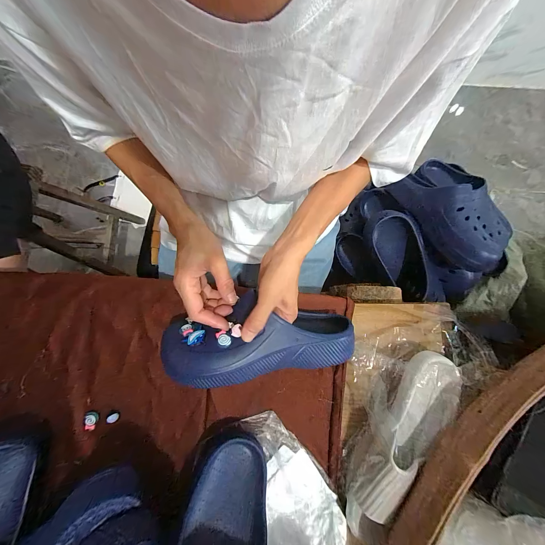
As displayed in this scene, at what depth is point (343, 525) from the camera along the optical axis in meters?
0.319

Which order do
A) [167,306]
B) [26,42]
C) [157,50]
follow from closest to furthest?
1. [157,50]
2. [26,42]
3. [167,306]

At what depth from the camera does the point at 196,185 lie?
1.116 ft

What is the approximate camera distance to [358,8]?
0.477ft

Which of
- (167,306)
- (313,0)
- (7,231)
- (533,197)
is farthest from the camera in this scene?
(533,197)

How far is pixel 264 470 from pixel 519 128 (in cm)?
210.7

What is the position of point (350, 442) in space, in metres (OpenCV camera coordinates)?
(0.122, 0.266, 0.368)

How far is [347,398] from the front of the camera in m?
0.376

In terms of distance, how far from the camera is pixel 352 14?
0.148m

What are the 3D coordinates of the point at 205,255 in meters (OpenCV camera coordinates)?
(-0.080, -0.020, 0.281)

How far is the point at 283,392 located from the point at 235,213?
30.5 cm

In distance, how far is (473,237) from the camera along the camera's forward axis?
433mm

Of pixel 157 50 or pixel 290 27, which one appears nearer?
pixel 290 27

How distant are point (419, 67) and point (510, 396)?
0.366 metres

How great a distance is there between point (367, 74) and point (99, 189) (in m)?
1.332

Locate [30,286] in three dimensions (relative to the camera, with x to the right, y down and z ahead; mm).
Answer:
(-412, 23, 400)

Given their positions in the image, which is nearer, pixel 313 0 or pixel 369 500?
pixel 313 0

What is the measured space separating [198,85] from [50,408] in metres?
0.481

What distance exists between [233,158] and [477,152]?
1.729 metres

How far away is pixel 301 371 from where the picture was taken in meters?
0.378

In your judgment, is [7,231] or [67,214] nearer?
[7,231]

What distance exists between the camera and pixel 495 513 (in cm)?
28.8

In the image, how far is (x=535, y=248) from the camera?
3.561ft
